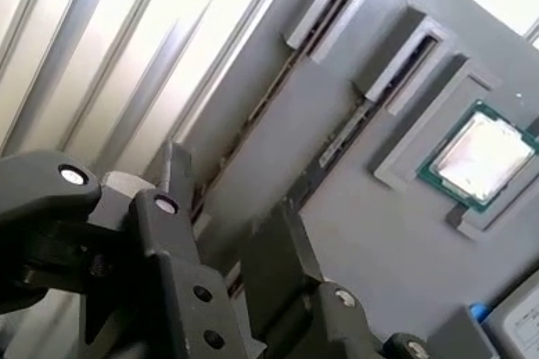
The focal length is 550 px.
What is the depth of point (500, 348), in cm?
25.0
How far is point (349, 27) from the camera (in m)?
0.213
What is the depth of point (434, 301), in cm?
26.9
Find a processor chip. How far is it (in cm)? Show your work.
Pixel: (480, 157)
Edge pixels: (449, 194), (510, 124)
Size in pixels = sqrt((510 - 449)^2 + (194 - 124)^2) = 93 px
Actual size: about 3.6 cm
Distance = focal length * actual size / size in pixels = 550 * 3.6 / 93 = 21.3 cm
